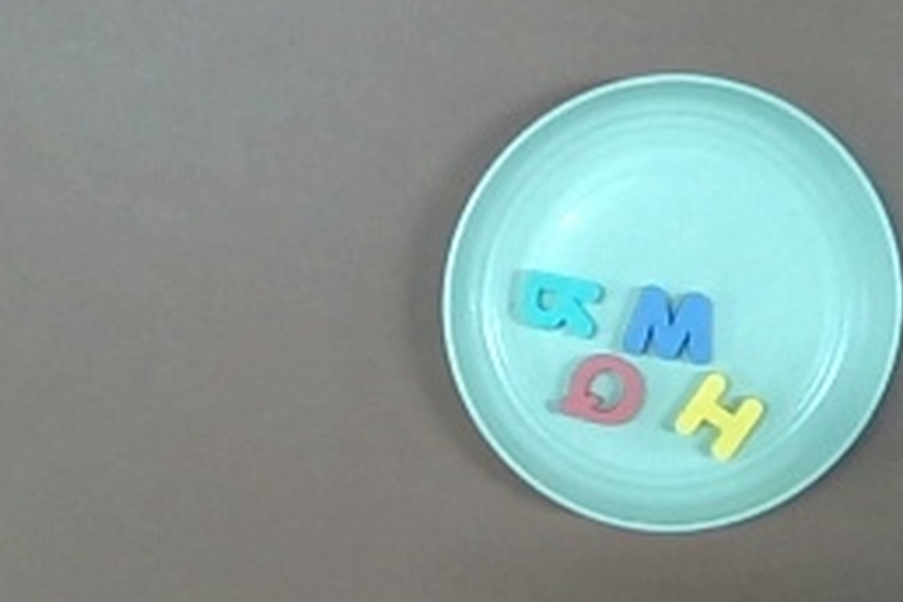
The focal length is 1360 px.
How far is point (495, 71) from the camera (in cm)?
60.4
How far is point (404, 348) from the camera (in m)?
0.623
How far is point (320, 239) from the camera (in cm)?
61.6
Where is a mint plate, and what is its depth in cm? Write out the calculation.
Position in the image: (670, 173)
Edge pixels: (673, 75), (673, 533)
Size in pixels = 533 - 75 = 458 px
Real size ≈ 20.1 cm
Depth = focal length · real size / size in pixels = 1360 · 20.1 / 458 = 59.7 cm
